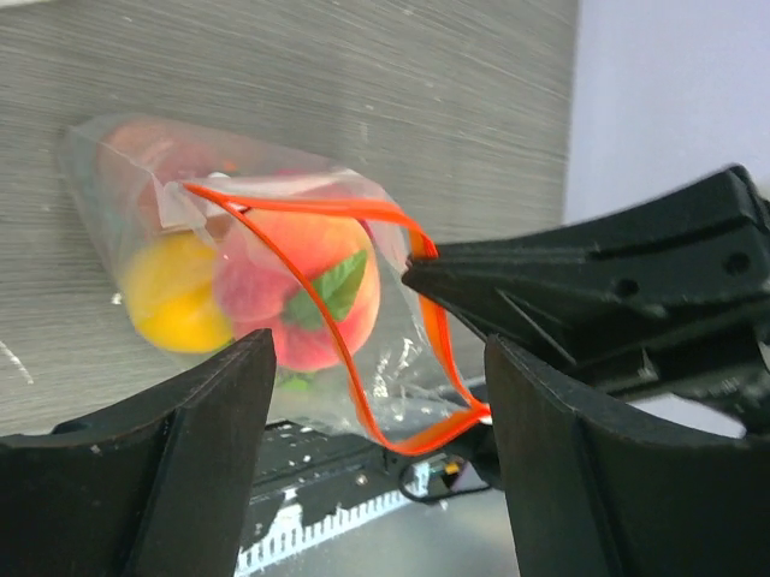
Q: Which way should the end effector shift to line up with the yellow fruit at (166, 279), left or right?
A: left
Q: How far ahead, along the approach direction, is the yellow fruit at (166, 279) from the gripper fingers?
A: 3 inches
